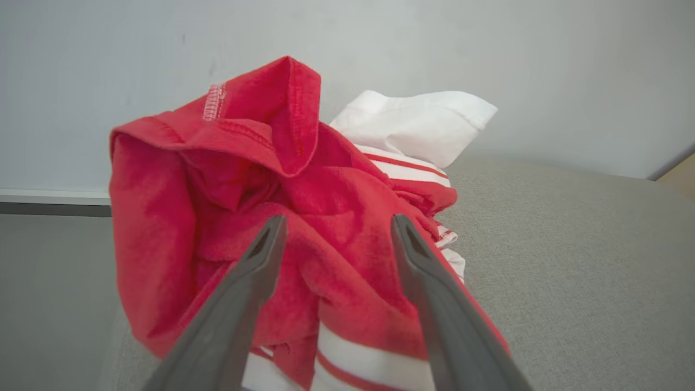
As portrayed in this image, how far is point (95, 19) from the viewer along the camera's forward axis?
0.962 ft

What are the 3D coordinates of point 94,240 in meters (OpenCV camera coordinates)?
(-0.474, 0.047, 0.471)

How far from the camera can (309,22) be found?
1.062 feet

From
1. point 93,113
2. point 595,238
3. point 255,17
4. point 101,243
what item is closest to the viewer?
point 595,238

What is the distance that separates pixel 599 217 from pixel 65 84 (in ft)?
2.34

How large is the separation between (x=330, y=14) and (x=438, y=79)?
0.18 meters

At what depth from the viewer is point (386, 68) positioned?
1.237 ft

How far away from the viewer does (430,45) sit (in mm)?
358

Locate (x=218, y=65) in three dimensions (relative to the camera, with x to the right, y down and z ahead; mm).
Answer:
(-179, -203, 352)

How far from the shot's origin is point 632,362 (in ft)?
0.60

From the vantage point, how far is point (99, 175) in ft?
1.54

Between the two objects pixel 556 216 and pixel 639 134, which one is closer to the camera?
pixel 556 216

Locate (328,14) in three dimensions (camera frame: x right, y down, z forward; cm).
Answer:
(-2.6, -24.6, 31.9)

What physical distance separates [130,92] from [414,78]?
0.41 meters

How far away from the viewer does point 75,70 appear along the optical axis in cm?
33.3

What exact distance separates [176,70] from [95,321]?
0.41 m

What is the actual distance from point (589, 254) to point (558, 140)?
1.188 feet

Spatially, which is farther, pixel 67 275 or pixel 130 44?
pixel 67 275

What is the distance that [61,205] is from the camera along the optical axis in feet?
1.59

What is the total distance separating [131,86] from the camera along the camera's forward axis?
0.36 metres

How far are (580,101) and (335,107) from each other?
16.62 inches

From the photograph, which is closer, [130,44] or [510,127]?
[130,44]

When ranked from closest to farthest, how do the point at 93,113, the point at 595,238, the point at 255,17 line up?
the point at 595,238 < the point at 255,17 < the point at 93,113
